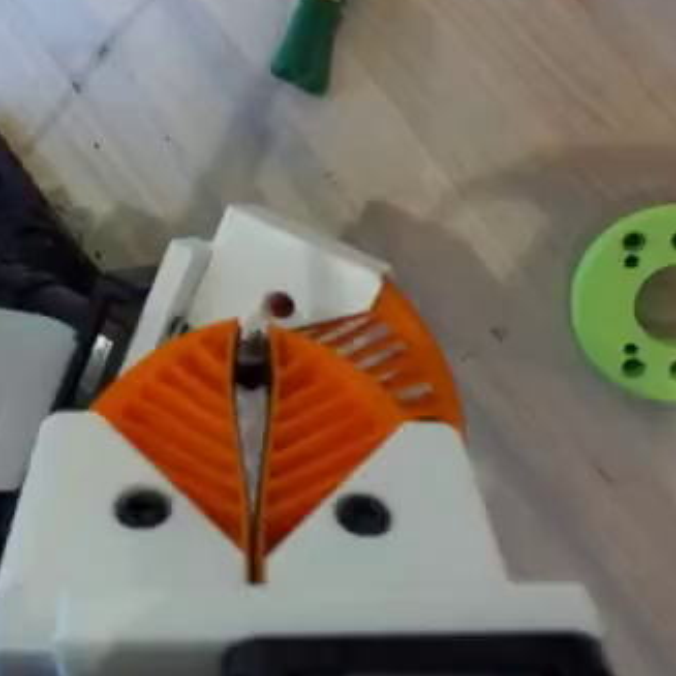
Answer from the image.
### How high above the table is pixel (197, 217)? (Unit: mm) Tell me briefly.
It's 0 mm up.

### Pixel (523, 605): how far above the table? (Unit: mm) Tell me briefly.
It's 320 mm up.

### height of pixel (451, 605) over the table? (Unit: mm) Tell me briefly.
Its height is 322 mm.

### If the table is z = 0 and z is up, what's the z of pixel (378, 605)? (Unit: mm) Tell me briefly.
Its height is 324 mm.

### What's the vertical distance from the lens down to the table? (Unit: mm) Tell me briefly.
It's 395 mm up.

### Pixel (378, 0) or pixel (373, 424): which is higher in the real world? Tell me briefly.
It's pixel (373, 424).

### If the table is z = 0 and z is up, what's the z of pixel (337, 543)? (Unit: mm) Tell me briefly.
Its height is 315 mm.

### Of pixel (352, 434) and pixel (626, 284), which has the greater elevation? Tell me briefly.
Pixel (352, 434) is higher.

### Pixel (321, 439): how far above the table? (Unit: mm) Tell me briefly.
It's 296 mm up.

